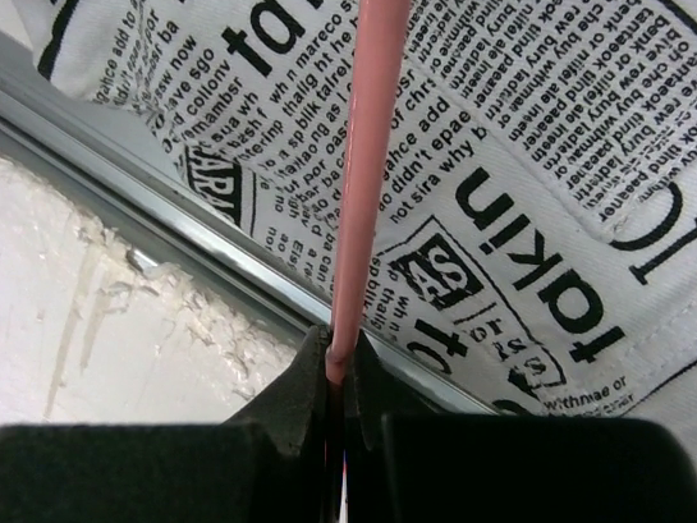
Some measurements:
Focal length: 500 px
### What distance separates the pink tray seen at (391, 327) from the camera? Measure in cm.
This image doesn't seem to have a pink tray in it.

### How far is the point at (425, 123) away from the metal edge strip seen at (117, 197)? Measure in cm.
Somewhere around 12.5 cm.

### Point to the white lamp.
I can't answer that: there isn't a white lamp in the photo.

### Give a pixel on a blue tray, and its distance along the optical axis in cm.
I can't tell, because I don't see any blue tray.

